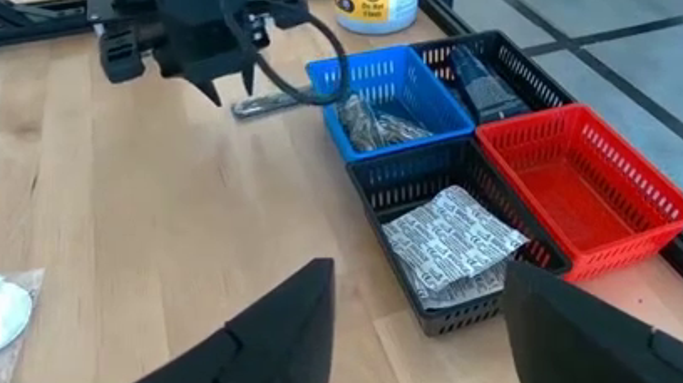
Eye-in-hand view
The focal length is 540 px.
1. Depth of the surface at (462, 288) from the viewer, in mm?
373 millimetres
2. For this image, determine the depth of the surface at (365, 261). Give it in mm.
431 millimetres
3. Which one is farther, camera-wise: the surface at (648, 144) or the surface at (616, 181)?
the surface at (648, 144)
